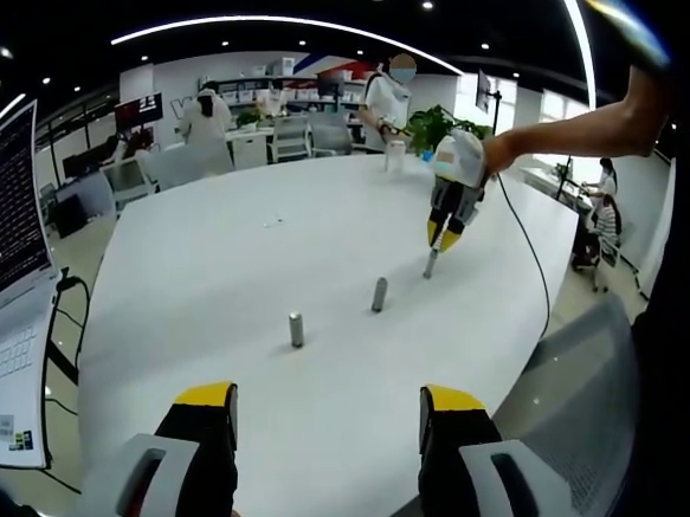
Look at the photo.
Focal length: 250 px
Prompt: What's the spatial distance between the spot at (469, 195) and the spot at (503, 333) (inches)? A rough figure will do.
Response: It comes to 9 in.

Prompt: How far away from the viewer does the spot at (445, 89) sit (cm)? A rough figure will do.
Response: It's about 485 cm away.

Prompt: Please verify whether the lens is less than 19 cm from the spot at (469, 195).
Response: no

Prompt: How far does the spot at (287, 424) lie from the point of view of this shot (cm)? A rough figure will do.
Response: It's about 22 cm away.

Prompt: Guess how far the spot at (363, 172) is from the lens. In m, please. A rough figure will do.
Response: 1.04 m from the camera.

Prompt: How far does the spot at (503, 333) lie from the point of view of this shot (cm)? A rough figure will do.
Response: Around 34 cm.

